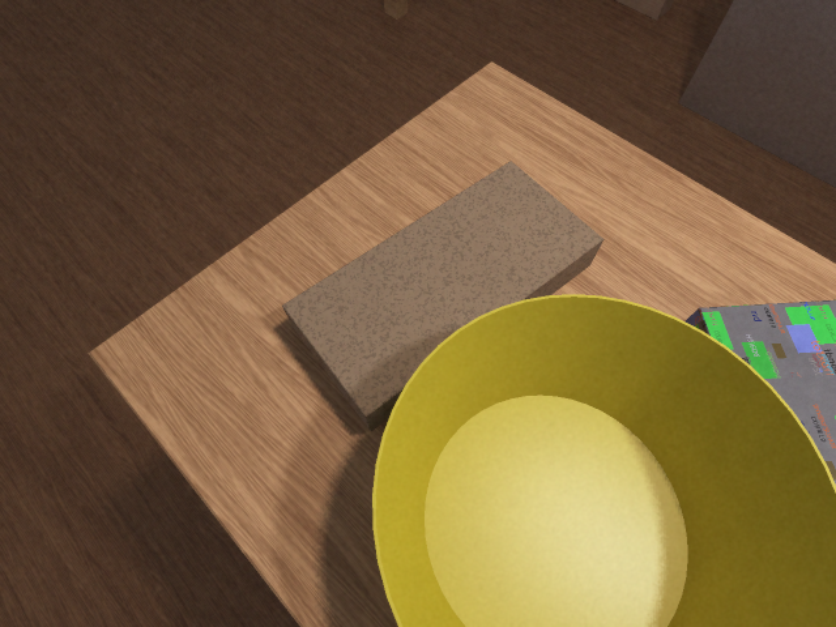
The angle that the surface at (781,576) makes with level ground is 78 deg.
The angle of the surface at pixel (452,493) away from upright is 90 deg.
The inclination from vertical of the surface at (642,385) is 13 deg.
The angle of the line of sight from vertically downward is 28 deg.
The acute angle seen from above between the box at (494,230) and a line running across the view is 38 deg.
